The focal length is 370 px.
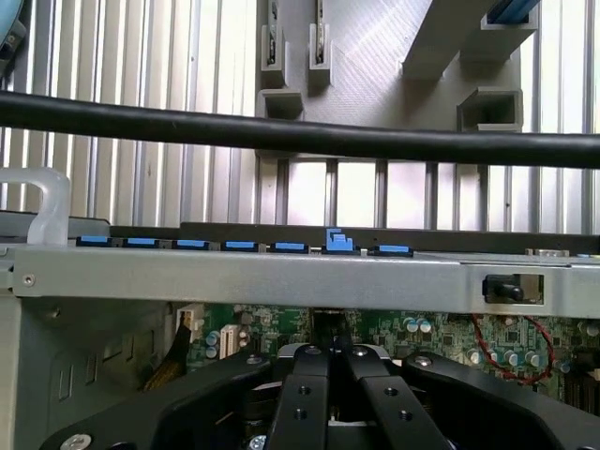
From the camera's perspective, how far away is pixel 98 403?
18.4 cm

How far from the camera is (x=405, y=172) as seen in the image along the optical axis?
0.293 m

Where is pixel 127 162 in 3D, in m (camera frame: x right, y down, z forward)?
(-0.141, -0.055, 0.300)

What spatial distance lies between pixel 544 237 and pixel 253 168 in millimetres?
225

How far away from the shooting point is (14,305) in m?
0.132

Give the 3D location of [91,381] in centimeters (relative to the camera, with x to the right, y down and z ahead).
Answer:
(-10.1, 7.4, 17.7)

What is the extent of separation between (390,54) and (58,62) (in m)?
0.275

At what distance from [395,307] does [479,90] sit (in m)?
0.195

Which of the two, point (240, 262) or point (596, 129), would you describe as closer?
point (240, 262)

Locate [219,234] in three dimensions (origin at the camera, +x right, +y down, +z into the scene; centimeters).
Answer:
(-6.1, 0.4, 28.3)

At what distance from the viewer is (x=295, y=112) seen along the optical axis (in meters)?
0.277

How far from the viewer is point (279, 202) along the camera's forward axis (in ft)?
0.967

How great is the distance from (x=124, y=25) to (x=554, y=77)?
0.354 m

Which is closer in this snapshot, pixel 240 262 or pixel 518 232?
pixel 240 262

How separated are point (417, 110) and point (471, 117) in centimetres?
4.0

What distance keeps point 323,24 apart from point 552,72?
7.33 inches

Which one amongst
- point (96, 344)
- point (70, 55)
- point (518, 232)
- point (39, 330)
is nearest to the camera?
point (39, 330)

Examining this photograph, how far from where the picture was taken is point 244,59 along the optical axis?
30.0cm

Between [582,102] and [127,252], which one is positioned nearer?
[127,252]

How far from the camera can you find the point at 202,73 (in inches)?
11.84

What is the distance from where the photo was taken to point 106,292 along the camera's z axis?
0.126 meters

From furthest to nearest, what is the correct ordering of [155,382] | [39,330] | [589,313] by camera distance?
[155,382], [39,330], [589,313]

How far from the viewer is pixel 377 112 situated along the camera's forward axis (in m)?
0.288
